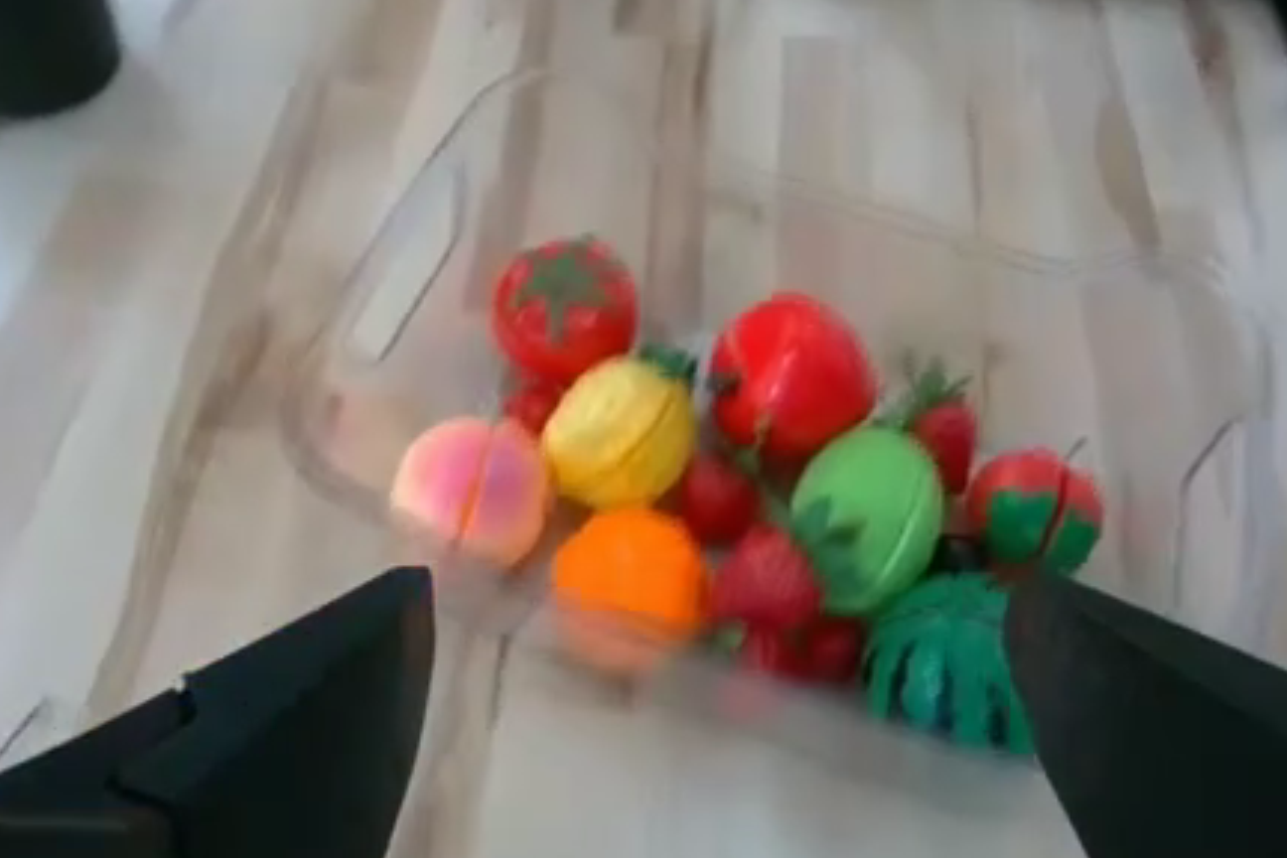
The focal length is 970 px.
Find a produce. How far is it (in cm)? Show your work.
Position in the image: (564, 284)
Edges: (497, 341), (631, 275)
Size in the image = sqrt((631 - 497)^2 + (341 - 275)^2) = 149 px
Physical size ≈ 5.4 cm
Depth = focal length * physical size / size in the image = 970 * 5.4 / 149 = 35.2 cm
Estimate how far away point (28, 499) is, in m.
0.345
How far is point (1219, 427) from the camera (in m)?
0.394
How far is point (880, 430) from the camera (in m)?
0.335
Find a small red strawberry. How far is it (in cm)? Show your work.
Position in the image: (936, 418)
Edges: (898, 427), (975, 427)
Size in the image = 975 - 898 = 77 px
Physical size ≈ 2.7 cm
Depth = focal length * physical size / size in the image = 970 * 2.7 / 77 = 34.0 cm
